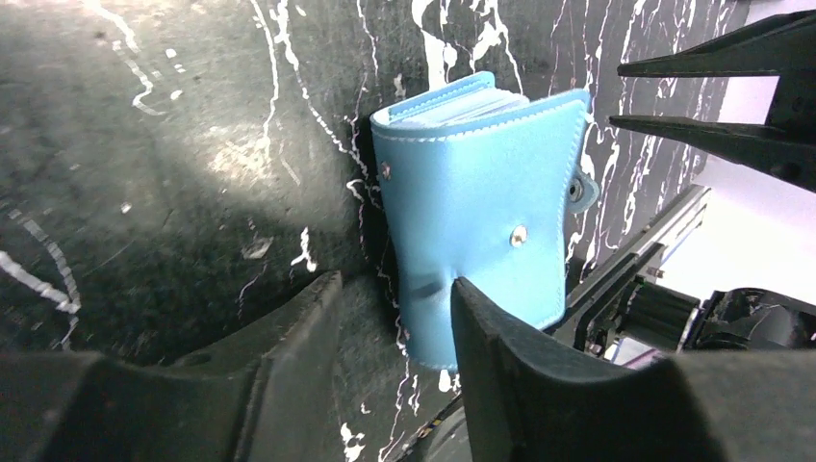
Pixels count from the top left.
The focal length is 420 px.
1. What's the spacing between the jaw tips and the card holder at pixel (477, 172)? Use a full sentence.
Right now, the card holder at pixel (477, 172) is 49 millimeters from the gripper tips.
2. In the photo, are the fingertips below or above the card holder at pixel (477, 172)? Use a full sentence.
In the photo, the fingertips are below the card holder at pixel (477, 172).
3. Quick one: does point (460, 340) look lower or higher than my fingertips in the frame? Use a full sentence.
In the frame, point (460, 340) appears lower than the fingertips.
